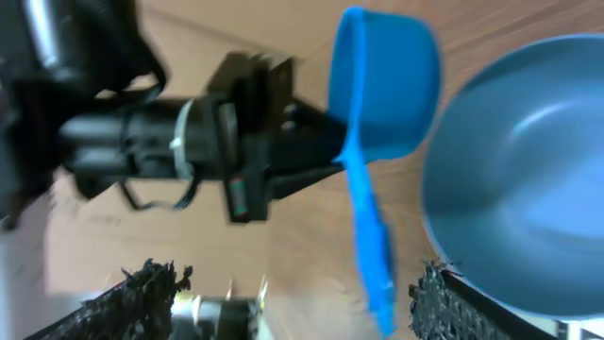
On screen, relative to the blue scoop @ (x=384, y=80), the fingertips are lower.
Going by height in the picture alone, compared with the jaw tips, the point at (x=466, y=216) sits higher.
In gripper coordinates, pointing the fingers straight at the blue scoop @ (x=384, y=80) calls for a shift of 4.0 cm right and 4.9 cm up.
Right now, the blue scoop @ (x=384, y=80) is 10.0 cm from the gripper tips.
